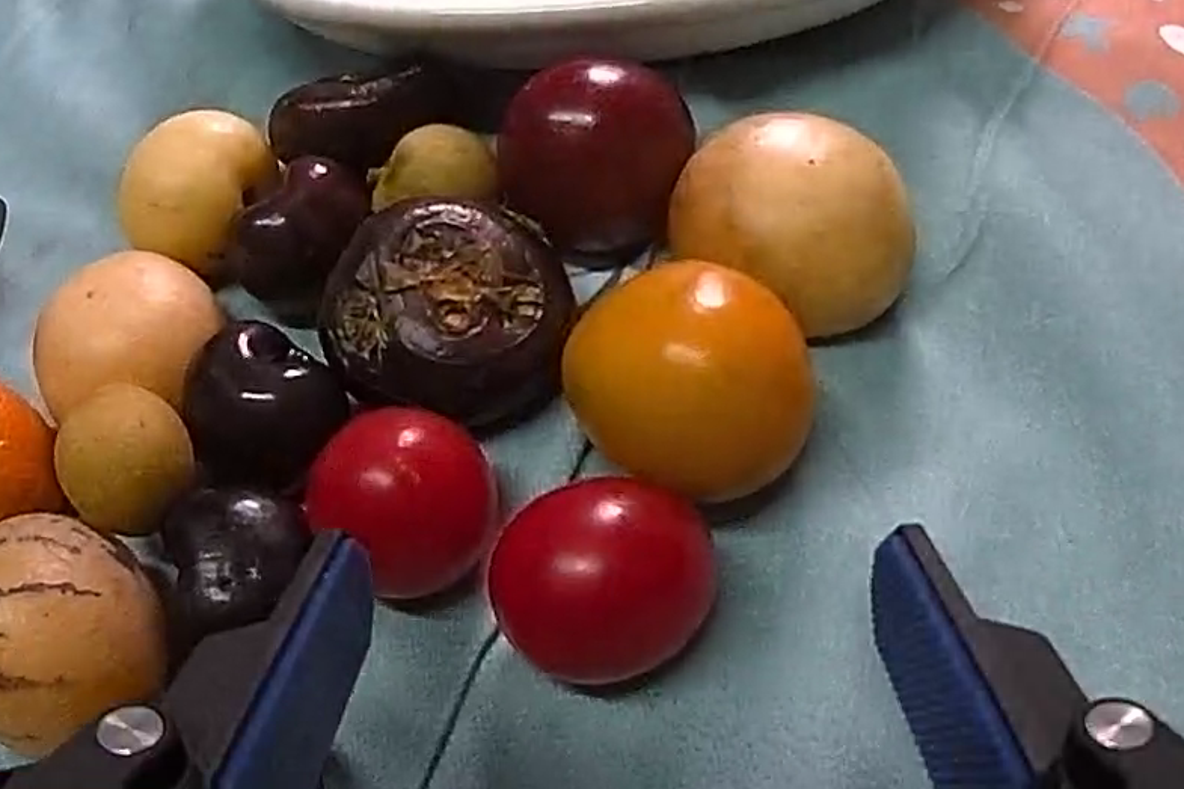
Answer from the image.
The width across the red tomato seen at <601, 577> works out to 32mm.
